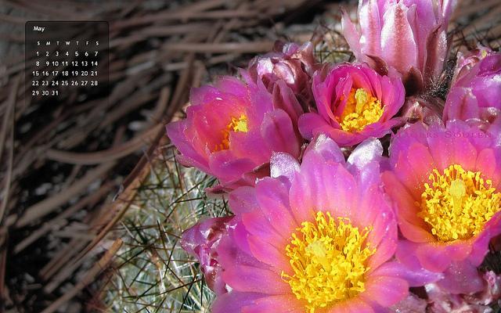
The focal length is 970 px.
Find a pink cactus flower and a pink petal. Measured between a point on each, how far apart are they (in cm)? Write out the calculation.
Pink cactus flower: at (237, 130), depth ≈ 23.8 cm
Pink petal: at (254, 280), depth ≈ 21.2 cm
Offset across the image ≈ 3.4 cm
Depth offset = 23.8 - 21.2 = 2.6 cm
Total distance = √(offset across the image² + depth offset²) = √(3.4² + 2.6²) = 4.3 cm
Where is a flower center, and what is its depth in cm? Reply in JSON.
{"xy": [360, 110], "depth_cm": 23.4}
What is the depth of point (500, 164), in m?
0.210
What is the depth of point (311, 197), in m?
0.219
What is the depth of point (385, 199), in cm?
20.3
